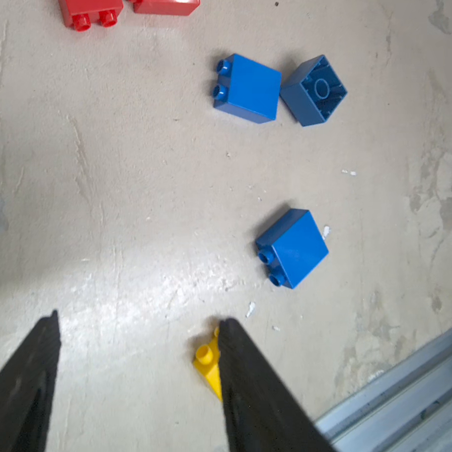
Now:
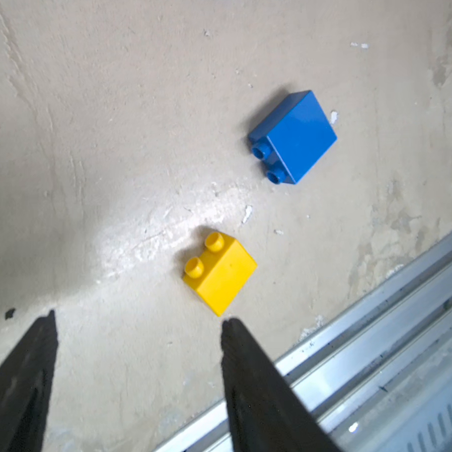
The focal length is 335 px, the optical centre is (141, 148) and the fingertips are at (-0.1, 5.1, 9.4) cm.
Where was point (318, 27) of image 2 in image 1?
[316, 155]
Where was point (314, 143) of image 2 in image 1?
[309, 253]
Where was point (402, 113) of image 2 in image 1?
[383, 233]
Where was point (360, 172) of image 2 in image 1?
[347, 281]
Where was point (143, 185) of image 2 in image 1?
[168, 276]
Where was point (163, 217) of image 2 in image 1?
[181, 305]
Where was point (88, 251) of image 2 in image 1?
[118, 329]
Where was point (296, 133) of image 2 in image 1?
[294, 243]
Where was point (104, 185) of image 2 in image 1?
[137, 272]
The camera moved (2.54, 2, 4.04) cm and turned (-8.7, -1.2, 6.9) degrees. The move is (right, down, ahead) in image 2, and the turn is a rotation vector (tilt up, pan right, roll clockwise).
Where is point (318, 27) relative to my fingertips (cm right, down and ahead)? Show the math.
Same point in image 1: (316, 155)
Lens distortion: small, but non-square pixels can throw off triangulation
Depth by eye ≈ 20.3 cm
Right of the camera ≈ 10.8 cm
Down from the camera ≈ -6.9 cm
From the fingertips = (right, down, depth) - fingertips = (10.8, -6.9, 20.3) - (-0.1, 5.1, 9.4) = (10.9, -12.0, 10.9) cm
Between the fingers? no
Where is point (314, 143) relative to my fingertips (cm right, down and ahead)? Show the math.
Same point in image 1: (309, 253)
Lens distortion: small, but non-square pixels can throw off triangulation
Depth by eye ≈ 18.2 cm
Right of the camera = (x - centre x) * depth / focal length = (314 - 141) * 18.2 / 335 = 9.4 cm
Down from the camera = (y - centre y) * depth / focal length = (143 - 148) * 18.2 / 335 = -0.3 cm
From the fingertips = (right, down, depth) - fingertips = (9.4, -0.3, 18.2) - (-0.1, 5.1, 9.4) = (9.5, -5.4, 8.8) cm
Between the fingers? no
